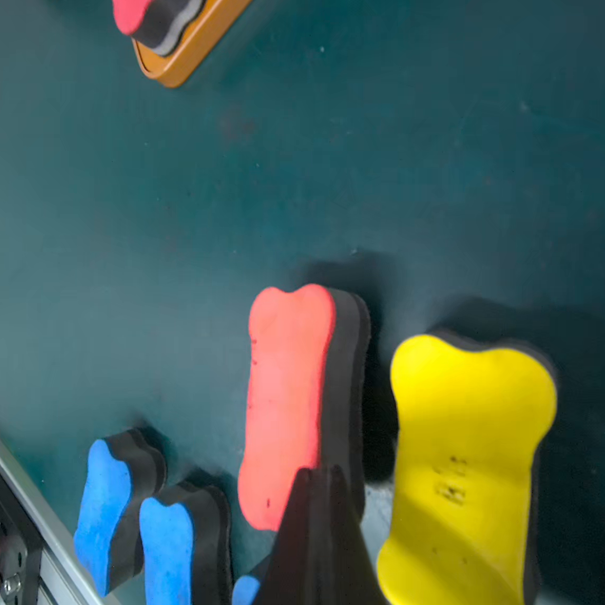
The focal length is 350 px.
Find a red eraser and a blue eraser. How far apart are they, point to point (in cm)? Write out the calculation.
Red eraser: at (308, 326), depth ≈ 10.6 cm
Blue eraser: at (182, 519), depth ≈ 14.1 cm
Difference in the image plane ≈ 9.0 cm
Depth difference = 14.1 - 10.6 = 3.5 cm
Total distance = √(difference in the image plane² + depth difference²) = √(9.0² + 3.5²) = 9.7 cm
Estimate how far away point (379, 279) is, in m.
0.119
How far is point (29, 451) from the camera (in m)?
0.269
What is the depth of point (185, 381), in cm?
17.2
